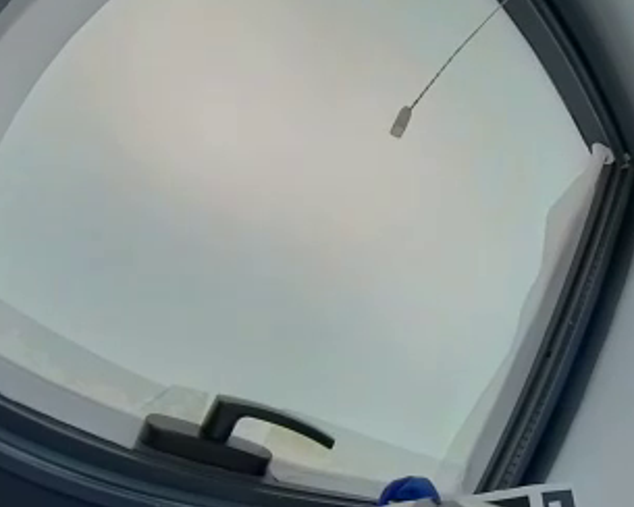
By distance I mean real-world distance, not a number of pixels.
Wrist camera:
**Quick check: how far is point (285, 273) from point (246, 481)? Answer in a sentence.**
Measured in 3D, the distance from point (285, 273) to point (246, 481) is 195mm.

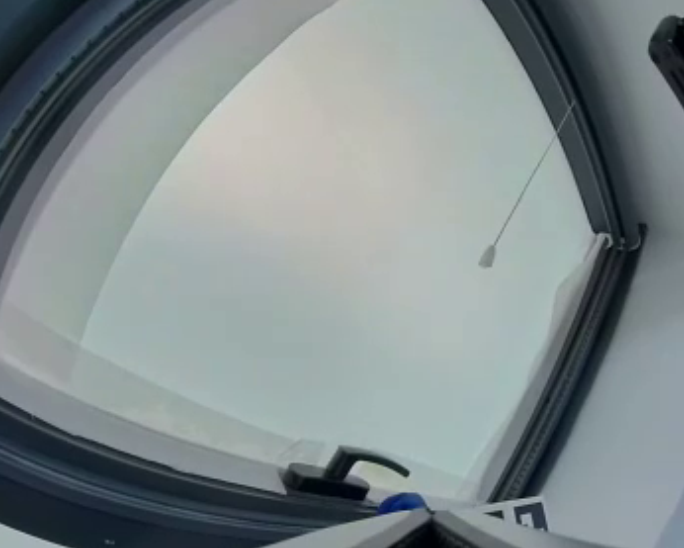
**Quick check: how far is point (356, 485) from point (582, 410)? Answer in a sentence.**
Measured in 3D, the distance from point (356, 485) to point (582, 410) is 493mm.

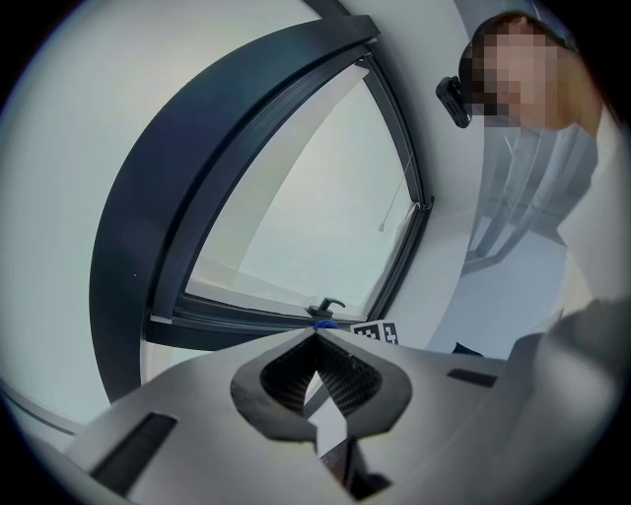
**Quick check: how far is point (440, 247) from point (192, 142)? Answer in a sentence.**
Measured in 3D, the distance from point (440, 247) to point (192, 142) is 961mm.

